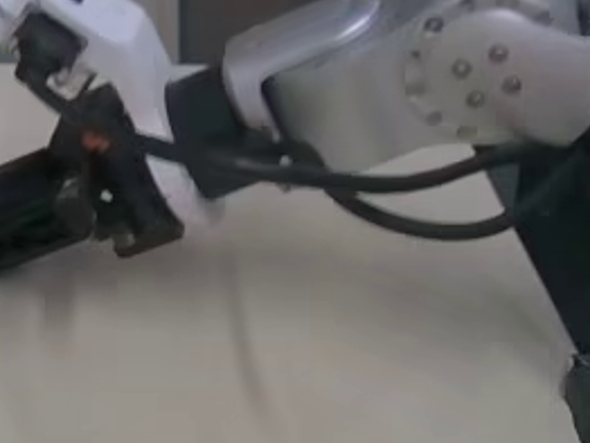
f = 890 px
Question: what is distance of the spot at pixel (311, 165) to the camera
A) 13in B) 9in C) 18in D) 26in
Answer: A

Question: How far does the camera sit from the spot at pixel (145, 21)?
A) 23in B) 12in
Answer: B

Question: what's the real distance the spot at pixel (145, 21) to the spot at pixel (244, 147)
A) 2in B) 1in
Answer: A

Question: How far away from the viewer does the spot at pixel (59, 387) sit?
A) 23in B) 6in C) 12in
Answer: C

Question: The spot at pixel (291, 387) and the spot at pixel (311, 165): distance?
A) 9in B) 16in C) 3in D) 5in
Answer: C

